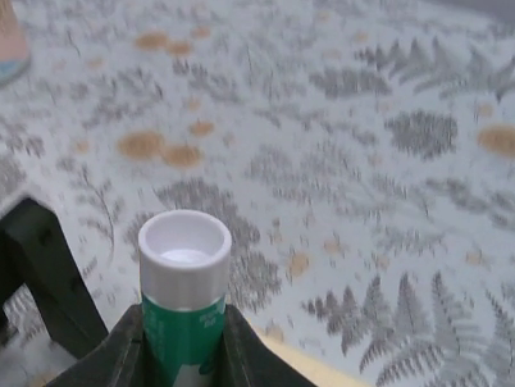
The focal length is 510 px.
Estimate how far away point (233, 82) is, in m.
0.476
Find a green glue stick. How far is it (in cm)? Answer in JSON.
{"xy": [185, 245], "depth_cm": 10.8}
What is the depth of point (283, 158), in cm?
39.8
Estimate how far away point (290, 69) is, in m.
0.481
